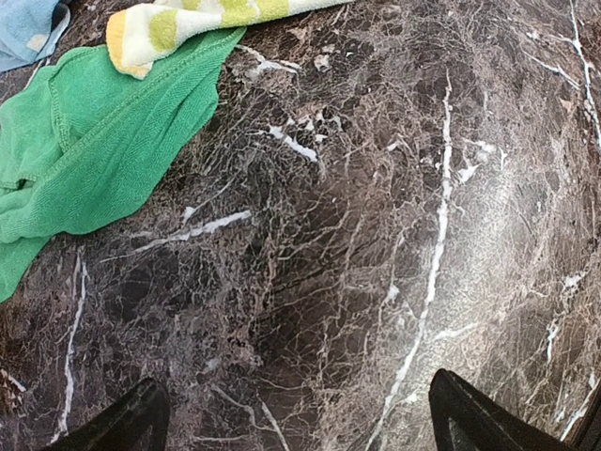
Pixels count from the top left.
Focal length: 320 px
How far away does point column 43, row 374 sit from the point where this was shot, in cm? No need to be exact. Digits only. 19
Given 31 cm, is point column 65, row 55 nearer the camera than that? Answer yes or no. Yes.
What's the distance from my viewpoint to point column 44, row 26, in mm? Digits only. 216
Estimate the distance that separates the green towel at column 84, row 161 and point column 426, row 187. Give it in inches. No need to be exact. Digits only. 9
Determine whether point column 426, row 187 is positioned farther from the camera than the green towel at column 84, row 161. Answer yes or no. Yes.
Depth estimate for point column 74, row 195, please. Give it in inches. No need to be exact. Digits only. 7
